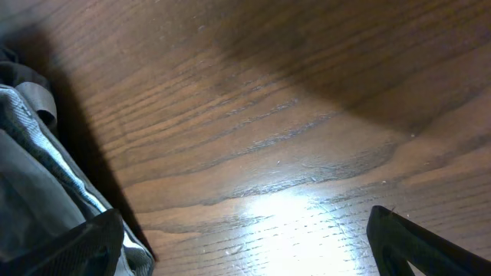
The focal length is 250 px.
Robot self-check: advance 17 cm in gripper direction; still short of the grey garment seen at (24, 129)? No.
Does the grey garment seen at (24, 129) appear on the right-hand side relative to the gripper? No.
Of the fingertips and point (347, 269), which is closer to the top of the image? The fingertips.
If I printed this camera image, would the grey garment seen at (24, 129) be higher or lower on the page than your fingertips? Higher.
